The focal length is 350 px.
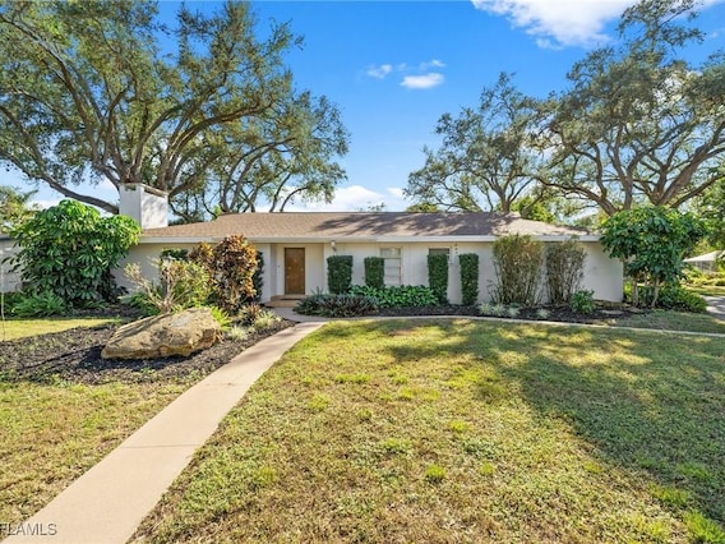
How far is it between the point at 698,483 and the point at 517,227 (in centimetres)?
1071

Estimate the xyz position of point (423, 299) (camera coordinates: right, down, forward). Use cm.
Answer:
(200, 89, 1124)

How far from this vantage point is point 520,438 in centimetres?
314

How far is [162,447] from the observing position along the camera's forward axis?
3276mm

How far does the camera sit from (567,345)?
251 inches

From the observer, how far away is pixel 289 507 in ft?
7.90

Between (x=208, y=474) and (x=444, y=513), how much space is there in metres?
1.82

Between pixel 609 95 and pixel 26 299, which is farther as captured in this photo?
pixel 609 95

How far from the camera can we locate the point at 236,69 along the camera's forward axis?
15.6 metres

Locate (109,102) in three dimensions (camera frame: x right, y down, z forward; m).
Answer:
(-12.07, -8.10, 17.21)

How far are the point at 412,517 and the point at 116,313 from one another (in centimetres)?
1063

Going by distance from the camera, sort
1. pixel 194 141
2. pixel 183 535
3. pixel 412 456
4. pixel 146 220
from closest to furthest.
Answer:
pixel 183 535 → pixel 412 456 → pixel 146 220 → pixel 194 141

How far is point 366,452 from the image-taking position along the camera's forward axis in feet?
9.83

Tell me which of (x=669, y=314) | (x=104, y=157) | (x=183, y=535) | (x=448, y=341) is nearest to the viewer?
(x=183, y=535)

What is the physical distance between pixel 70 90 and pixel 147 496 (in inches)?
775

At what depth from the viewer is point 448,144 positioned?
2159 centimetres

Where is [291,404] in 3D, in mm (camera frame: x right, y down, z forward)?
(-791, 1499, 3991)

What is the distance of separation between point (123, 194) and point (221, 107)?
692 centimetres

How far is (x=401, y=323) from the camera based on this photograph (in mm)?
8326

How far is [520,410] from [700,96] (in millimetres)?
18453

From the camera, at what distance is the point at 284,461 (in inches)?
114

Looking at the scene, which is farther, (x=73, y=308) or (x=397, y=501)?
(x=73, y=308)

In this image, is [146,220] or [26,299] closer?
[26,299]
